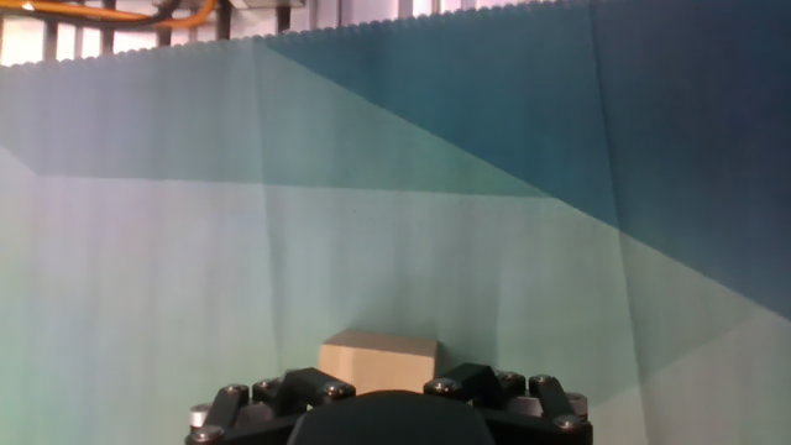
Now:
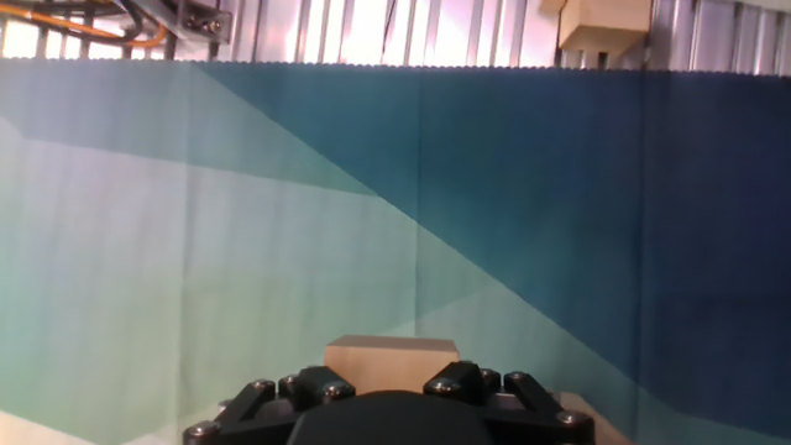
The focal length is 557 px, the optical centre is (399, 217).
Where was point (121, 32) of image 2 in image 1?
[154, 11]
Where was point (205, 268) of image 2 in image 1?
[300, 334]
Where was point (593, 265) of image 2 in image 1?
out of view
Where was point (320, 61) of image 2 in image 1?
[437, 10]
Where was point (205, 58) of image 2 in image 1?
[273, 31]
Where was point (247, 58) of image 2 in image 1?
[333, 22]
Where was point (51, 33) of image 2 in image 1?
[61, 26]
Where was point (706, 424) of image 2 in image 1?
out of view
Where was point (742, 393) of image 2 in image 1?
out of view
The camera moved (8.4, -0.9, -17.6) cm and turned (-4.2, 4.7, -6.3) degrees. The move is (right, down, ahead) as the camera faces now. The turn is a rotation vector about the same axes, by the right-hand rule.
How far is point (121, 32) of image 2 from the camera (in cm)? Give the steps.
Match in image 1: (154, 11)
Lens distortion: small
Corrected for the turn = (154, 11) rotated by (4.2, -4.7, 6.3) degrees = (117, -77)
Shift in y = -77 - 32 = -109 px
Pixels from centre = -77 - 217 = -294 px
Depth = (focal length * move down - pixels from centre * move ahead) / shift = (557 * (-0.9) - (-294) * (-17.6)) / (-109) = (-501.3 - 5174.4) / (-109) = -5675.7 / (-109) = 52.1 cm
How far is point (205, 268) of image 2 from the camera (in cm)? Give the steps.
Match in image 1: (300, 334)
Lens distortion: small
Corrected for the turn = (300, 334) rotated by (4.2, -4.7, 6.3) degrees = (243, 280)
Shift in x = 243 - 205 = 38 px
Pixels from centre = 243 - 399 = -156 px
Depth = (focal length * move right - pixels from centre * move ahead) / shift = (557 * 8.4 - (-156) * (-17.6)) / 38 = (4678.8 - 2745.6) / 38 = 1933.2 / 38 = 50.9 cm
